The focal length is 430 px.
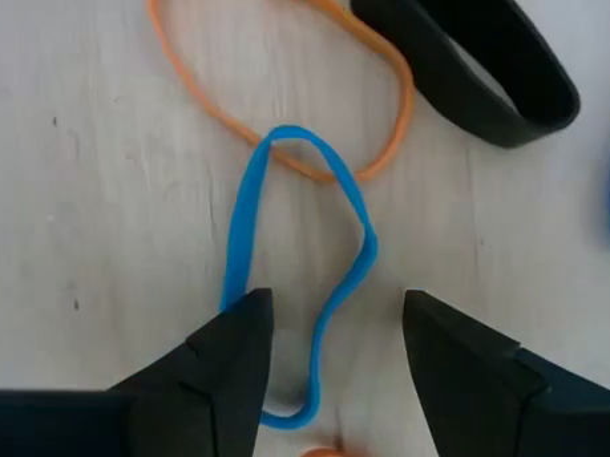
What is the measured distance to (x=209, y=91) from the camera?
104 millimetres

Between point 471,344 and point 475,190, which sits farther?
point 475,190

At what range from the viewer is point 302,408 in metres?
0.105

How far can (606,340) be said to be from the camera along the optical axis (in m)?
0.110

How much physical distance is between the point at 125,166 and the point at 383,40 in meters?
0.069

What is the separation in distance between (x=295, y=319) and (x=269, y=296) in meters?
0.011

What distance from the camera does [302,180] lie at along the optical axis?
106 millimetres

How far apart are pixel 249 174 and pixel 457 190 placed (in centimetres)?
5.2

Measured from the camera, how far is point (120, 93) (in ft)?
0.337

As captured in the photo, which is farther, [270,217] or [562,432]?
[270,217]

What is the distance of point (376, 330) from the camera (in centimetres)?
10.8

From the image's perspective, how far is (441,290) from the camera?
4.25 inches

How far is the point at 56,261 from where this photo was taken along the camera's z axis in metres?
0.103

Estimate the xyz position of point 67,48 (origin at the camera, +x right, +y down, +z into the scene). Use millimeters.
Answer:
(-57, -43, 102)

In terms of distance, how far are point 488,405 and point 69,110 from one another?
0.356ft

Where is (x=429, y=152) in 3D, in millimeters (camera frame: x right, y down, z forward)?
(31, -19, 107)

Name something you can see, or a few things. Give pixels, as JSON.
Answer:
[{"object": "overlapping orange band", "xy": [278, 81]}, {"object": "blue band", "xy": [303, 255]}]

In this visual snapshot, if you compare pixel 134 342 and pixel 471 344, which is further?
pixel 134 342
